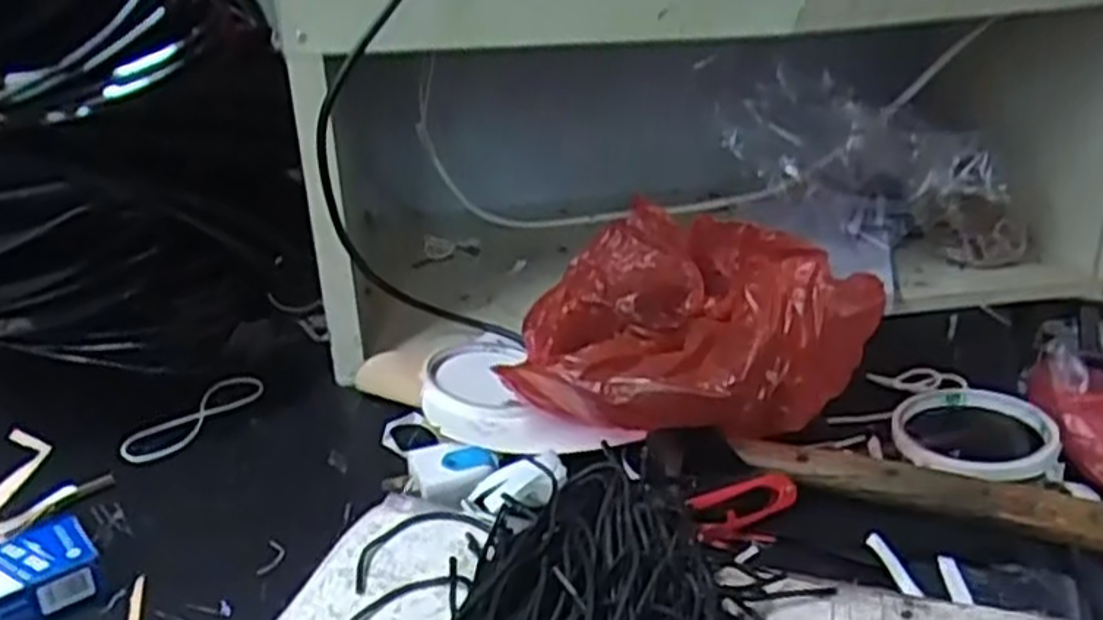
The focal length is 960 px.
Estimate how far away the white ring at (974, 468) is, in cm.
54.3
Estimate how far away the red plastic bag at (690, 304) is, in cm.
56.6
